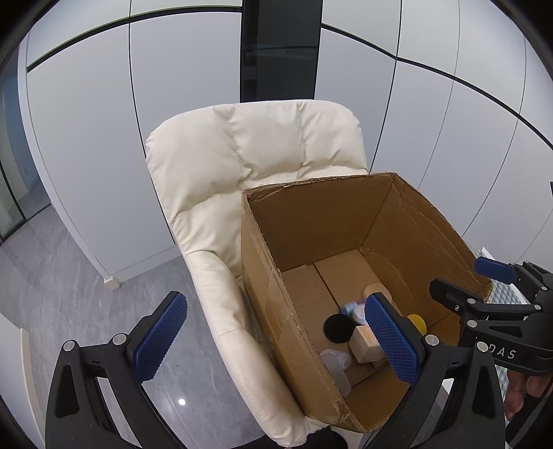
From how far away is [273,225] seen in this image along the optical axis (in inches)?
12.31

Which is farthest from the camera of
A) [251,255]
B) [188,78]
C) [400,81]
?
[400,81]

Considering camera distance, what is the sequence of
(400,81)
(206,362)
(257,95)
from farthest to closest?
(400,81), (257,95), (206,362)

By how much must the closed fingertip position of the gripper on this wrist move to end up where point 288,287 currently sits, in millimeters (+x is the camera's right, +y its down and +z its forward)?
(27, 71, 271)

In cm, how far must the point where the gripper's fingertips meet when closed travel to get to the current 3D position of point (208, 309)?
17.4

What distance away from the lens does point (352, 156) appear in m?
0.474

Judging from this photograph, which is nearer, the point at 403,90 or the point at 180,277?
the point at 180,277

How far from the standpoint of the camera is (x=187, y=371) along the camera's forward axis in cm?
59.9

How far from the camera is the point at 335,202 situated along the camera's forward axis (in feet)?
1.092

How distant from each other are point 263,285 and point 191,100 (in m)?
0.664

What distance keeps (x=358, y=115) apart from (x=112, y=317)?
1.694 meters

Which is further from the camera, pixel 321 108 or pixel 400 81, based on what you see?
pixel 400 81

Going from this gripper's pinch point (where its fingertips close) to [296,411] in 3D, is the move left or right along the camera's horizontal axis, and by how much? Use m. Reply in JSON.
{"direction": "right", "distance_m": 0.026}

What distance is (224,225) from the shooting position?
1.207 feet

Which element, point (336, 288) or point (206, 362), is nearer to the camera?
point (336, 288)

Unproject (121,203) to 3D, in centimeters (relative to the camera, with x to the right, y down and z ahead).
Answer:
(-56.7, -11.1, 63.2)

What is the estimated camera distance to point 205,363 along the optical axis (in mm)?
633

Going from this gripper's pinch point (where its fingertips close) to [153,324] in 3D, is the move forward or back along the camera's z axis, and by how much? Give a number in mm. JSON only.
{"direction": "back", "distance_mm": 58}

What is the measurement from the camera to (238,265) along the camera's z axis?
1.278 feet

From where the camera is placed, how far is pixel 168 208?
0.319 m

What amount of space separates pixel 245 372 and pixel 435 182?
152.0 centimetres

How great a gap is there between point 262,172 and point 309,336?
336 mm

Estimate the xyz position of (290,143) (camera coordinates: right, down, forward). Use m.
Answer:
(0.035, -0.198, 0.437)

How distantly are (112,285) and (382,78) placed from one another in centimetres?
191.2

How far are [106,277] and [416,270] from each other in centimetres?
114.4

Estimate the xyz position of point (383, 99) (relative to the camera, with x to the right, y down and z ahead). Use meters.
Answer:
(0.733, -0.902, 1.089)

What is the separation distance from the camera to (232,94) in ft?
2.082
